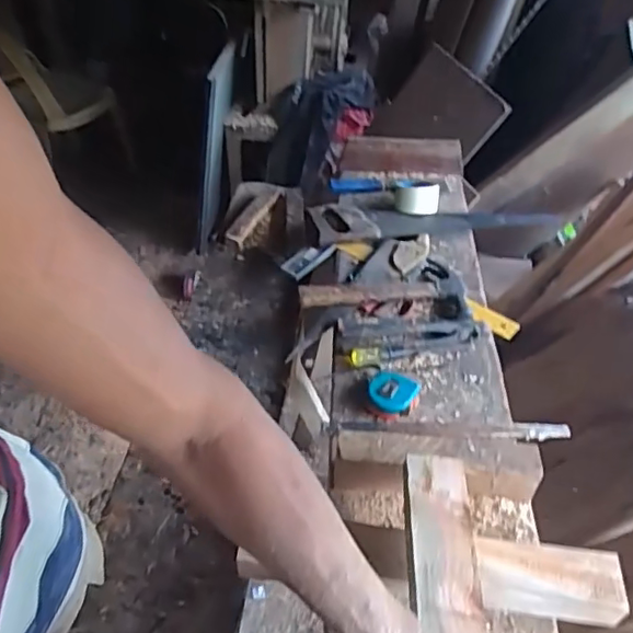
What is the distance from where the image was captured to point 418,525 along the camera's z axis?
673mm

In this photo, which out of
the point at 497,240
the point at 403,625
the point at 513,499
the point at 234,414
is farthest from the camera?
the point at 497,240

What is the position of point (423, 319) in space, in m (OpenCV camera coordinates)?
(0.177, 0.005, 1.044)

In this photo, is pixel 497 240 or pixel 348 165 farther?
pixel 497 240

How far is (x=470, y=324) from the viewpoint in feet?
3.301

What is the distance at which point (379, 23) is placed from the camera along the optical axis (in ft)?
8.422

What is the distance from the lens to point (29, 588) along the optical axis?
0.536 m

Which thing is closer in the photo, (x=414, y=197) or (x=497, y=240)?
(x=414, y=197)

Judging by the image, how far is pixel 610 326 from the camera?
4.722ft

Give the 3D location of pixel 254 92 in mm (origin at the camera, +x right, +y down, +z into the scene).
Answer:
(-185, -667, 1892)

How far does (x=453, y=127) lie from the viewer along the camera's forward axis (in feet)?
5.256

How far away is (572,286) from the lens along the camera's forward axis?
5.288 feet

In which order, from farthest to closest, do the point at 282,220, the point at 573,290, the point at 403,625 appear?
the point at 573,290, the point at 282,220, the point at 403,625

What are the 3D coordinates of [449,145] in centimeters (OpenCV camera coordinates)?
(27.0, -34.8, 129.0)

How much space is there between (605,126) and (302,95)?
2.753 feet

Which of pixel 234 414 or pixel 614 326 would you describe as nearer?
pixel 234 414

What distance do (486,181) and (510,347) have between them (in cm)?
48.4

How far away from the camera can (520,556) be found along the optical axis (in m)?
0.712

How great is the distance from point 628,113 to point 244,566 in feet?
4.785

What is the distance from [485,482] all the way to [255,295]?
1.835 feet

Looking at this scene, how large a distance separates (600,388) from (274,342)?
0.774m

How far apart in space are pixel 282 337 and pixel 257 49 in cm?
109.9

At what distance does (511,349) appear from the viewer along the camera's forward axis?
1609mm
